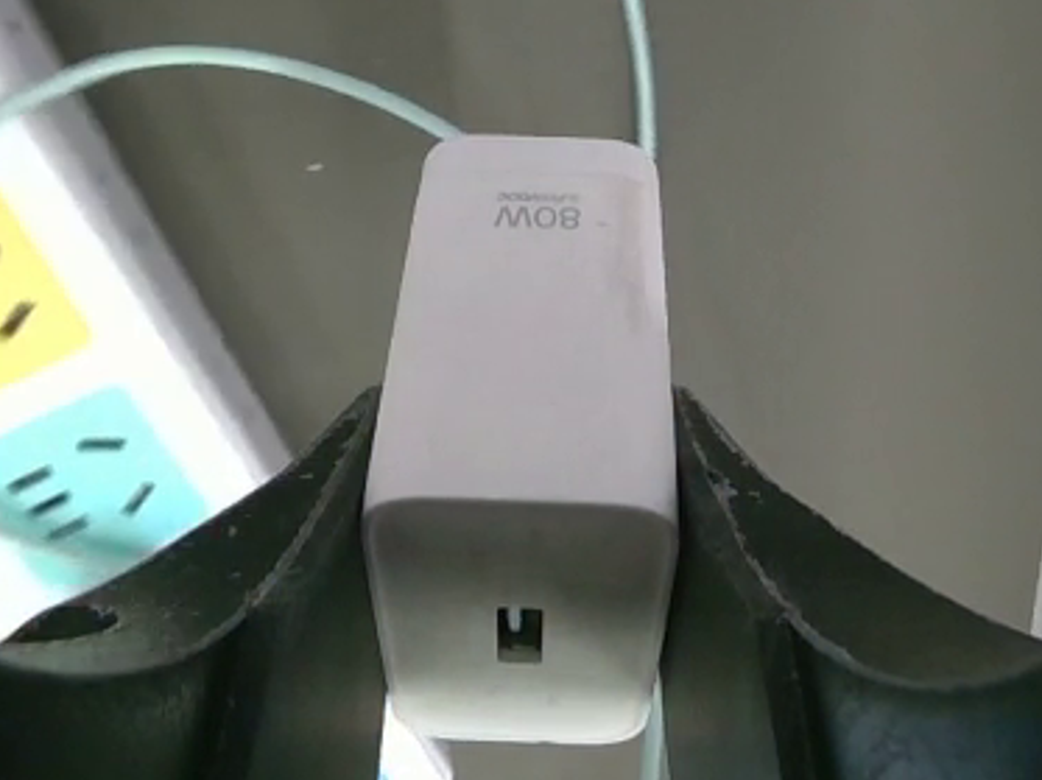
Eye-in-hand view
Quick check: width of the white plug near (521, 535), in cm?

3.0

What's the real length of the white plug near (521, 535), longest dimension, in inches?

2.8

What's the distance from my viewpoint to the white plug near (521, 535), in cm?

10.6

